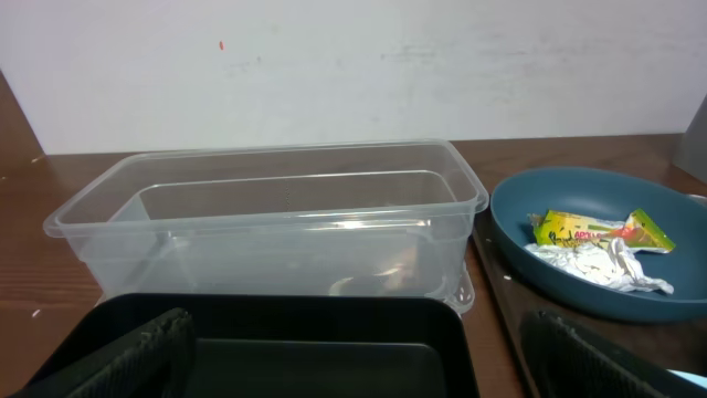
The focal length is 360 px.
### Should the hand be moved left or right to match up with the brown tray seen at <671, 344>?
Right.

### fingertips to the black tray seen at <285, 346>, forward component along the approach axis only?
130 millimeters.

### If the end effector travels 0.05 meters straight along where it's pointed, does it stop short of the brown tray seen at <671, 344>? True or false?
True.

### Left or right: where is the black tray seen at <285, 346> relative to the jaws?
Left.

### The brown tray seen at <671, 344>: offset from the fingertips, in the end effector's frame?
Right by 239 millimeters; down by 145 millimeters; forward by 124 millimeters.

